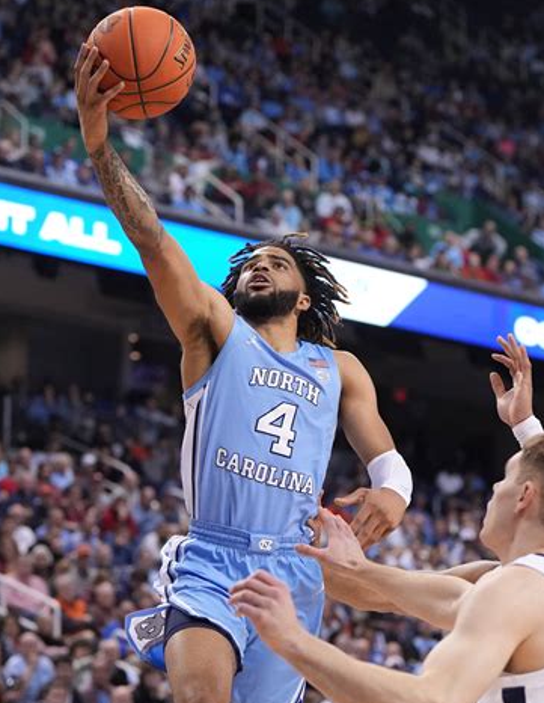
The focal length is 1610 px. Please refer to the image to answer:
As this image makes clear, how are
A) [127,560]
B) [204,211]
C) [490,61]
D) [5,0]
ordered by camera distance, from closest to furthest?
[127,560] → [204,211] → [5,0] → [490,61]

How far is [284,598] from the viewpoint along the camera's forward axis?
3.42 metres

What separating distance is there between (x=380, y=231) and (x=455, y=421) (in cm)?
525

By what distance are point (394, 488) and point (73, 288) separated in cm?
1526

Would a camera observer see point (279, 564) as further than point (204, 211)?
No

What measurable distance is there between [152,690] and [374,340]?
978cm

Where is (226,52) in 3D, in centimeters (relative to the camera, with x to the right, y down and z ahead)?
(-70, -463, 2506)

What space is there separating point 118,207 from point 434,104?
22886 mm

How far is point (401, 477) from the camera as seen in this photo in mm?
5844

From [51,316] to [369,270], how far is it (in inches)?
191

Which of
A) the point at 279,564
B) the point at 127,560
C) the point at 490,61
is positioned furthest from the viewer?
the point at 490,61

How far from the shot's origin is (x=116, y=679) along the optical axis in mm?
12313

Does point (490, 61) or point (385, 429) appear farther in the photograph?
point (490, 61)

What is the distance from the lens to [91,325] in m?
22.1

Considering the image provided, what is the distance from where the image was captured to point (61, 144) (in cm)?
1798

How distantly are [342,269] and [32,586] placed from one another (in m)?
6.48

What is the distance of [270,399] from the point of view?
5655 millimetres

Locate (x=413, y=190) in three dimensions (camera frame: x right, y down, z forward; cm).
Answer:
(205, -232, 2334)

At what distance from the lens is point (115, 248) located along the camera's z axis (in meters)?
17.5

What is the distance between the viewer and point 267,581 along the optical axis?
3.44 m

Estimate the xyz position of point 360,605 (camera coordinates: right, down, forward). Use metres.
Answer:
(0.26, 0.75, 4.75)

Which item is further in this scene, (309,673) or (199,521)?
(199,521)

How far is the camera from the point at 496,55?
31195mm
